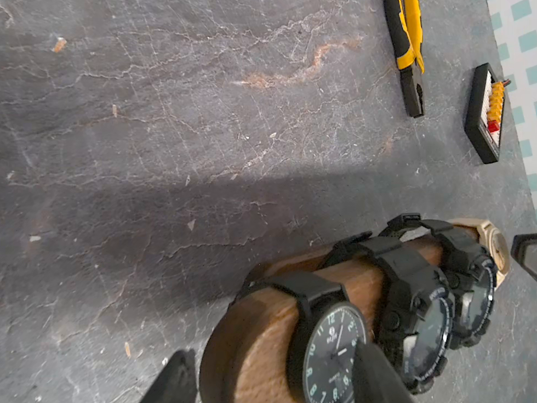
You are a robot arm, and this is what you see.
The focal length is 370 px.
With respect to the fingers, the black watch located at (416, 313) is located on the right.
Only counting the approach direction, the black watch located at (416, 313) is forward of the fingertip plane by 5.4 centimeters.
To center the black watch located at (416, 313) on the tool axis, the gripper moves 6.3 centimeters right and 4.2 centimeters down.
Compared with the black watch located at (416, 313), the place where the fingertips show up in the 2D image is lower.
